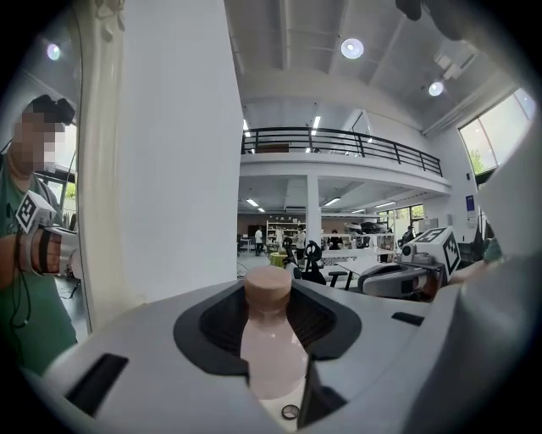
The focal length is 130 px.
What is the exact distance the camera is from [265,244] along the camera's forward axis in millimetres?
5517

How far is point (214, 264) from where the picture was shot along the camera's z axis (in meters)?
0.404

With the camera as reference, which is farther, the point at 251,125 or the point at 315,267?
the point at 251,125

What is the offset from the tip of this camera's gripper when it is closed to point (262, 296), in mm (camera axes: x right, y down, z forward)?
(-14, 4, -27)

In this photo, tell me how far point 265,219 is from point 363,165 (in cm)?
415.5

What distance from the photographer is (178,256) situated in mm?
224

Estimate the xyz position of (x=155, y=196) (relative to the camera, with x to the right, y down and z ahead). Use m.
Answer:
(-0.190, -0.034, 0.167)

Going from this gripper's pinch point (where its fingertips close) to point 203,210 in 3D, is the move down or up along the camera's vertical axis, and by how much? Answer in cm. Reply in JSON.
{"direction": "up", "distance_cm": 7.2}

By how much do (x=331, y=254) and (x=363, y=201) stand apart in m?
3.255

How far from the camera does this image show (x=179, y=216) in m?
0.234

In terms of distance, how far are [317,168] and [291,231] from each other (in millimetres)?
3481

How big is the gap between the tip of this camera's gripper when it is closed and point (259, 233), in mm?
5395

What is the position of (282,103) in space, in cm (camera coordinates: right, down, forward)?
(35.4, -337.4, 305.5)

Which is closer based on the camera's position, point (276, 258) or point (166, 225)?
point (166, 225)

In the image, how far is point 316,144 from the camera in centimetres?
268.8

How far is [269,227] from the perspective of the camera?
5.525m

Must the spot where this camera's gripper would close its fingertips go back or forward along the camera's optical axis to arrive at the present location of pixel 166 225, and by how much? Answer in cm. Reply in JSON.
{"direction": "forward", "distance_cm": 8.6}

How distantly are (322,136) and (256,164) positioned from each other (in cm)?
177.9

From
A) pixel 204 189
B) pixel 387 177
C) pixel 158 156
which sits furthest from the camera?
pixel 387 177

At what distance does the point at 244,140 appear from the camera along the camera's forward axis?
263.0 cm

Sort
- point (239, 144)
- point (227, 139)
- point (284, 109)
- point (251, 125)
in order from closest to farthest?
point (227, 139), point (239, 144), point (284, 109), point (251, 125)

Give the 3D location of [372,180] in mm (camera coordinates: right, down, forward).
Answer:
(2200, -801, 2280)

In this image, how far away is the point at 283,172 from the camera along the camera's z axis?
234.6 cm

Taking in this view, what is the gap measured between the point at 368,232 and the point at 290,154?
7.411 ft

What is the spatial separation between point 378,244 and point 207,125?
13.036 ft

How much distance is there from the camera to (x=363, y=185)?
2707 millimetres

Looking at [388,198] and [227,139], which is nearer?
[227,139]
